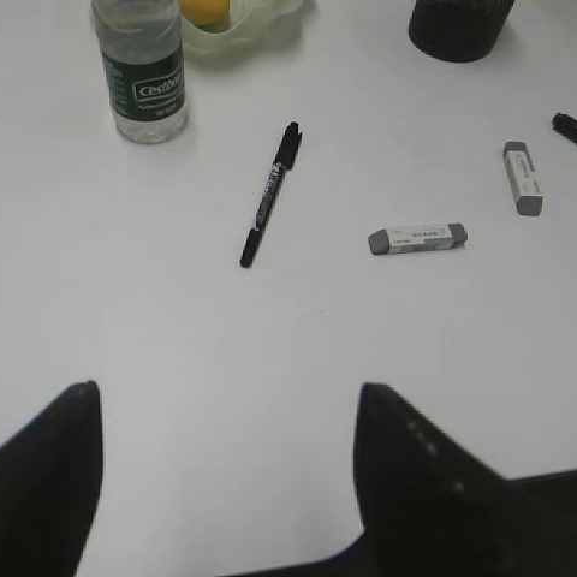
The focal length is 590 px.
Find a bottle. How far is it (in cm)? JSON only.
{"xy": [137, 30], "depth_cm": 38.8}
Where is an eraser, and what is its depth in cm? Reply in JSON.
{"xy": [524, 185], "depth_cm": 43.5}
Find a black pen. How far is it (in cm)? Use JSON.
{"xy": [292, 137], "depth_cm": 46.3}
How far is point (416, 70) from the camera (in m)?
0.522
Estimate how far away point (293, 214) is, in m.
0.431
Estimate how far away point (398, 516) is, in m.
0.095
